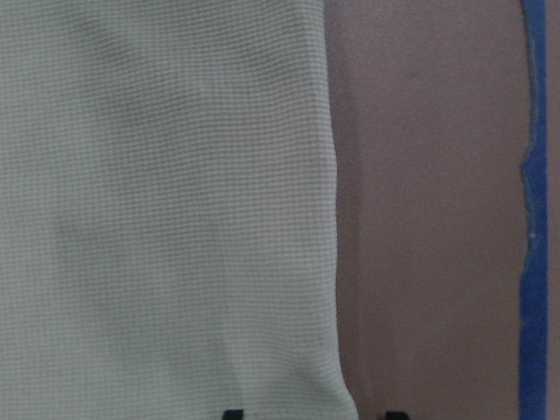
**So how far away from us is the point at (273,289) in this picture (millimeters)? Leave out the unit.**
150

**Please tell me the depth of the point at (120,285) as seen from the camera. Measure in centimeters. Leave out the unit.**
15.5

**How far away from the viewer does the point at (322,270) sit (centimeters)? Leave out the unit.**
14.8

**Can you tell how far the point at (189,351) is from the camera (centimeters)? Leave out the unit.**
15.4

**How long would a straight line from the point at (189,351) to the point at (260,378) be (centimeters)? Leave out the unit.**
2.8

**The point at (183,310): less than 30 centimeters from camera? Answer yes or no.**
Yes.

